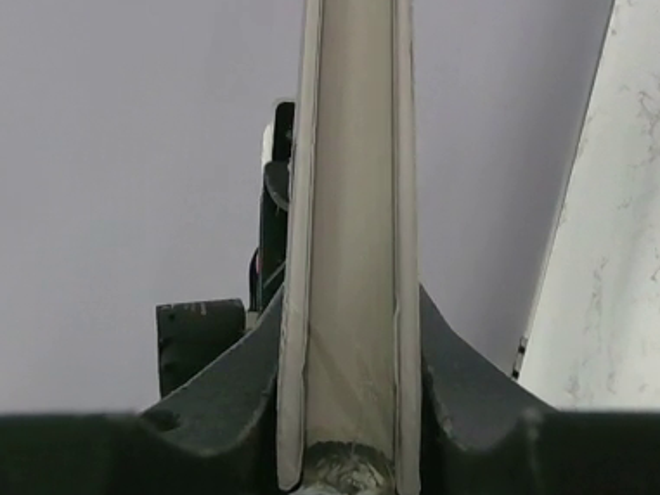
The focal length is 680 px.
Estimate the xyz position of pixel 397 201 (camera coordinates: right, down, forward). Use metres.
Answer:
(0.010, -0.007, 0.095)

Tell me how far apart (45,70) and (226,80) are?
0.172m

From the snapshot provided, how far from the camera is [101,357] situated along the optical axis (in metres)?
0.724

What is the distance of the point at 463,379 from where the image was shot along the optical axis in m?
0.091

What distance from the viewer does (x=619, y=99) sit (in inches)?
25.88

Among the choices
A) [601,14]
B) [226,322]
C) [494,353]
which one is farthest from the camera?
[601,14]

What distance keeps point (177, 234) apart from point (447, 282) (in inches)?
12.39

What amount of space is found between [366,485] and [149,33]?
65.2 cm

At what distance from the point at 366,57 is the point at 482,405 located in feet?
0.180

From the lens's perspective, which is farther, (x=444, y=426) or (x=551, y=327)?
(x=551, y=327)

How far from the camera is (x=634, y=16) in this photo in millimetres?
652

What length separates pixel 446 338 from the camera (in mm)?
107

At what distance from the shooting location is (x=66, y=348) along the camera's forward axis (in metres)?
0.714

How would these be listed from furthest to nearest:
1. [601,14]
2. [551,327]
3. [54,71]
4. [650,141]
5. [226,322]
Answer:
[601,14] > [551,327] > [54,71] > [650,141] > [226,322]

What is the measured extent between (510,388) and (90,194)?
65.6cm

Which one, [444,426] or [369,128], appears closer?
[444,426]

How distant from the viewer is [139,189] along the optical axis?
0.696 metres

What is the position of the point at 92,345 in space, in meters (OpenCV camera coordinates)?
(-0.244, 0.100, 0.720)

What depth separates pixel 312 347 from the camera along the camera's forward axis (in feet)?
0.298

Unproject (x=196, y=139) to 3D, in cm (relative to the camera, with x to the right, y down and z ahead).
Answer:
(-13.7, -11.2, 69.7)

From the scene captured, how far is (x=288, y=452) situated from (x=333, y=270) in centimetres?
2.4

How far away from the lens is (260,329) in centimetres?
11.4

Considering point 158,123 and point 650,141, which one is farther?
point 158,123
